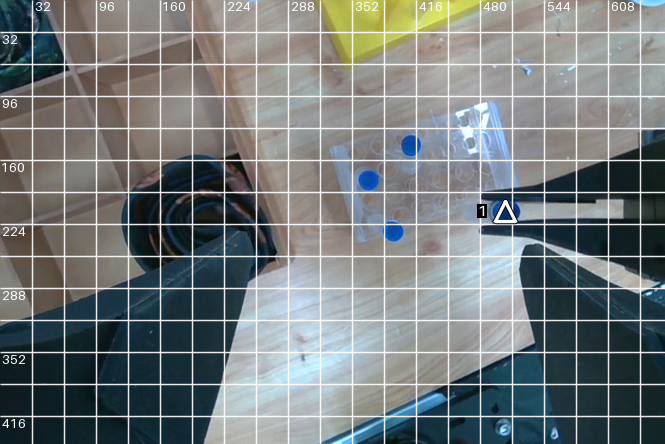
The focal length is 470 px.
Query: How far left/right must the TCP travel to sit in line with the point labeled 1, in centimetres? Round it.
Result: 6 right
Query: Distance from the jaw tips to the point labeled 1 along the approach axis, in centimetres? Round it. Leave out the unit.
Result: 8
